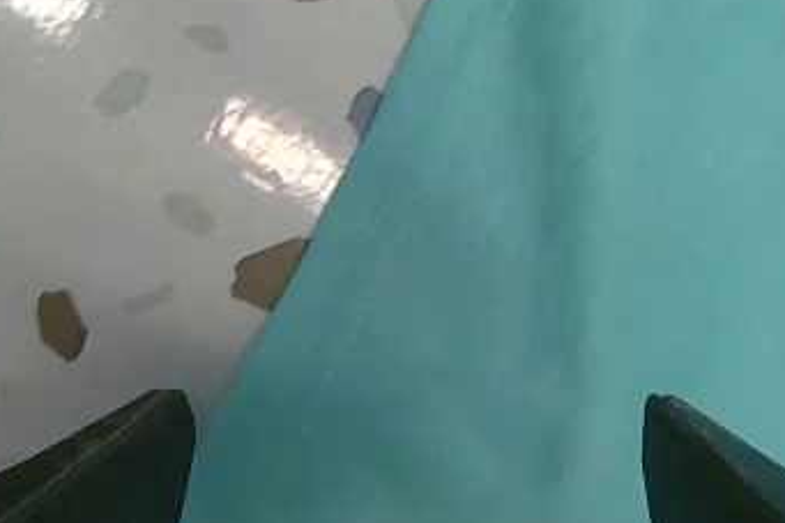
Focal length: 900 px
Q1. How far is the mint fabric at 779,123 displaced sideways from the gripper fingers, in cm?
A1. Right 9.3 cm

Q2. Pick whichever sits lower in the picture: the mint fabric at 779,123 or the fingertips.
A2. The fingertips

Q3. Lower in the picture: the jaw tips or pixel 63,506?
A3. Pixel 63,506

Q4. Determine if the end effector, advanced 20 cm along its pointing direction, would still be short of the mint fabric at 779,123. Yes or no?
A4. No

